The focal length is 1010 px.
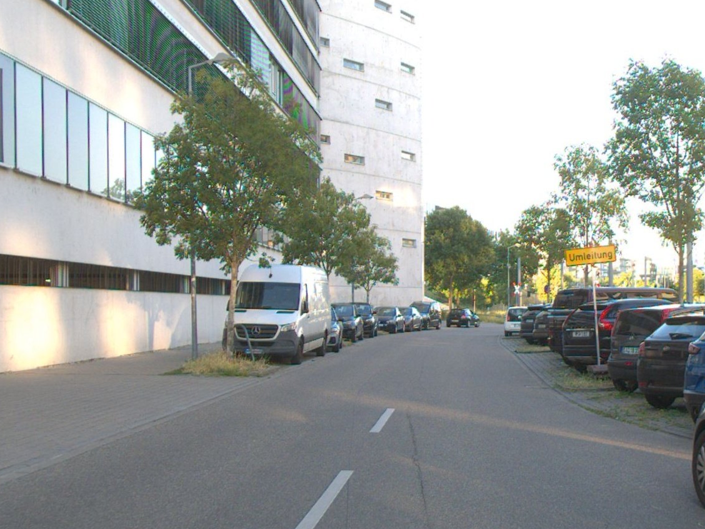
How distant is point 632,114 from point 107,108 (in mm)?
13783

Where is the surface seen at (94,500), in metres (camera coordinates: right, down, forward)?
(-2.02, 1.77, 8.12)

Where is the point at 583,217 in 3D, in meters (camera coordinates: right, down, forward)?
(8.09, -1.57, 34.87)

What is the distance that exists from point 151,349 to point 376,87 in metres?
45.6

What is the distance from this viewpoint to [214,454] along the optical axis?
35.1 ft

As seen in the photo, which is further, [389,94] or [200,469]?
[389,94]

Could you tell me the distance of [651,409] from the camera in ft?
49.0

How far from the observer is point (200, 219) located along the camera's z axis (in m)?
23.1

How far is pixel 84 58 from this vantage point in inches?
1014

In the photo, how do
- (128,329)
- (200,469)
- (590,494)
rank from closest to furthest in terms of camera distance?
(590,494)
(200,469)
(128,329)

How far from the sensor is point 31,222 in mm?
22736

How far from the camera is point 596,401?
658 inches

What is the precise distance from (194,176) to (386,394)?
7.35 m

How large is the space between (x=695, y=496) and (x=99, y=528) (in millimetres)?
4645

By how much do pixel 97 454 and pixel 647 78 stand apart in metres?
14.6

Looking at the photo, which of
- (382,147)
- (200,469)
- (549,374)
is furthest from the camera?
(382,147)

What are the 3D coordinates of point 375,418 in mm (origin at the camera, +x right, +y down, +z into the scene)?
(329, 2065, 14196)

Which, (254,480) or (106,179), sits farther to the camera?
(106,179)

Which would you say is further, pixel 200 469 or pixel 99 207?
pixel 99 207

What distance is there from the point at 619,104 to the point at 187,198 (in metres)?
9.73

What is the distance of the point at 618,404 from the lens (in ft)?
47.2

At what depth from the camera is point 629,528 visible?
6.83m

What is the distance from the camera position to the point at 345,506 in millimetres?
7720
